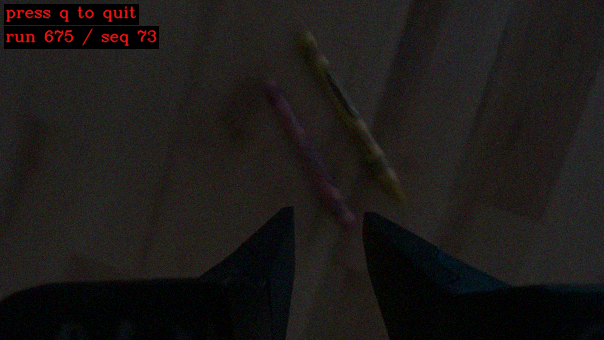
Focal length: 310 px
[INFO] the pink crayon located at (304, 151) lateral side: left
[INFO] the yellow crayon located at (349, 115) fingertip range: 6.0 cm
